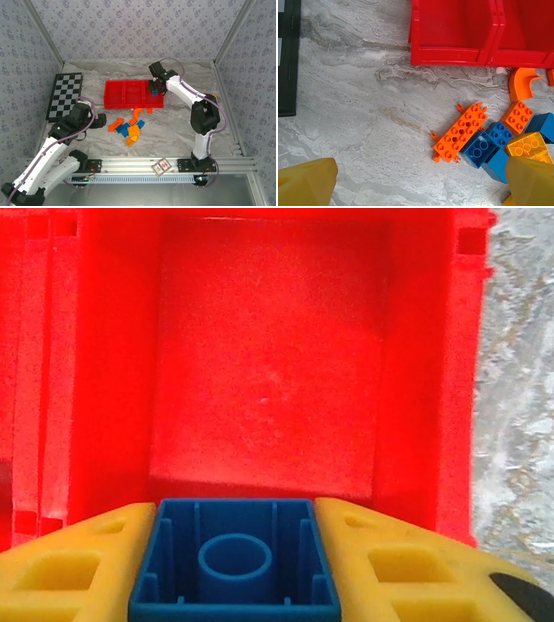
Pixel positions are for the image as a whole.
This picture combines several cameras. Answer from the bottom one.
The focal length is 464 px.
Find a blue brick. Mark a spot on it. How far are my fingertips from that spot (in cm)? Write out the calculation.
Where the fingertips would meet: at (234, 525), depth ≈ 9.3 cm
Blue brick: at (234, 551), depth ≈ 8.9 cm
Forward = object depth − fingertip depth = 8.9 − 9.3 = -0.4 cm
Right of the fingertips ≈ 0.0 cm
Down from the fingertips ≈ 0.3 cm
Distance = √(forward² + right² + down²) = √((-0.4)² + 0.0² + 0.3²) = 0.5 cm
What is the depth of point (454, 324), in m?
0.123
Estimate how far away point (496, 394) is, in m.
0.192
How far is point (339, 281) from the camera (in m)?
0.198
